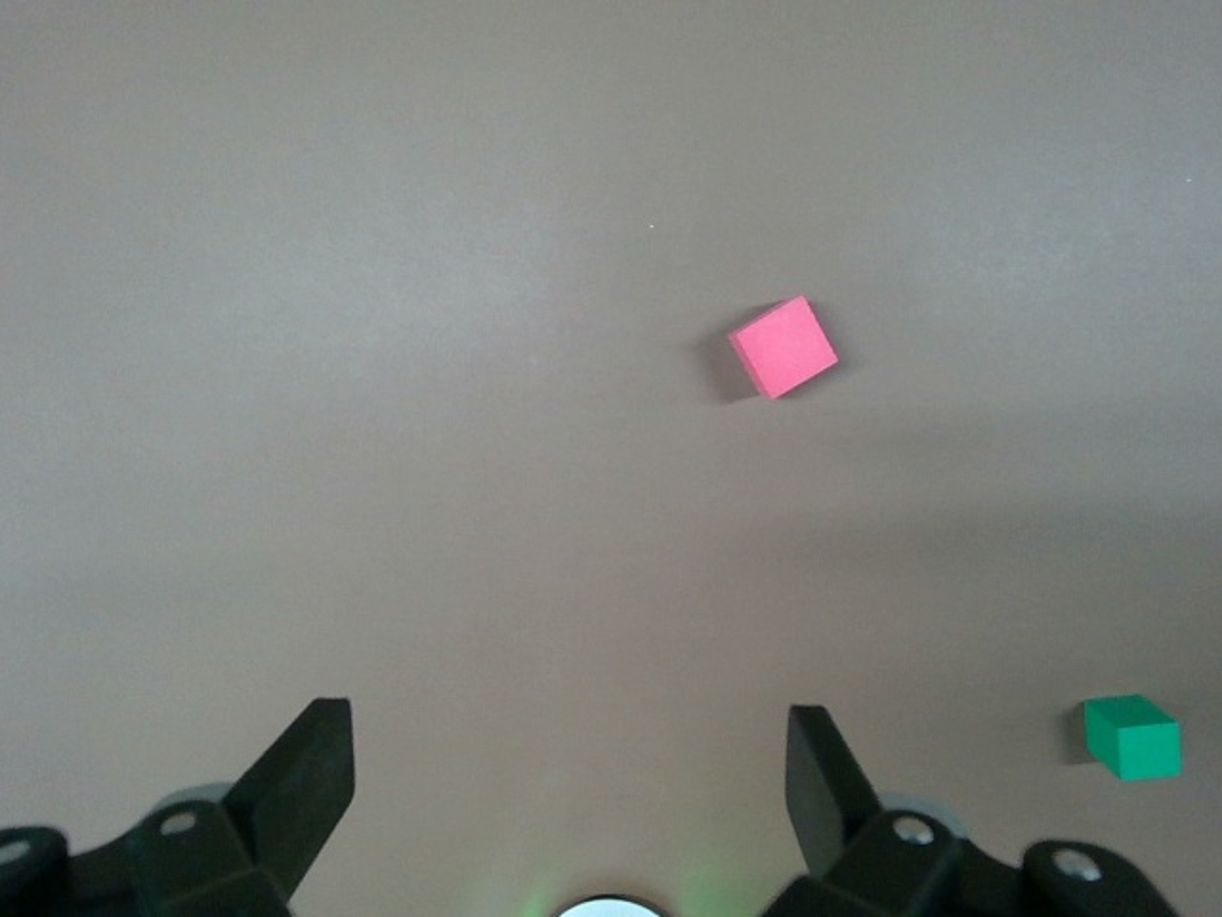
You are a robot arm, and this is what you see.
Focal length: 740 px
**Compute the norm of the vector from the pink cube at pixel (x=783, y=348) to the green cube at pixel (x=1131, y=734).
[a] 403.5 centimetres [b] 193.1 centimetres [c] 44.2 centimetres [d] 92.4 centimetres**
[c] 44.2 centimetres

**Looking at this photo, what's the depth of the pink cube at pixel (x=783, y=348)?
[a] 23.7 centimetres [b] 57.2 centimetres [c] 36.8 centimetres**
[b] 57.2 centimetres

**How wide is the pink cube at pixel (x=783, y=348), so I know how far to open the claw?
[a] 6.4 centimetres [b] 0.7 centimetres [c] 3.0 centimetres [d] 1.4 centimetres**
[a] 6.4 centimetres

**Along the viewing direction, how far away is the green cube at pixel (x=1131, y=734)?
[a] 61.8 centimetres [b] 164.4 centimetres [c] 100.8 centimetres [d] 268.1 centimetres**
[a] 61.8 centimetres

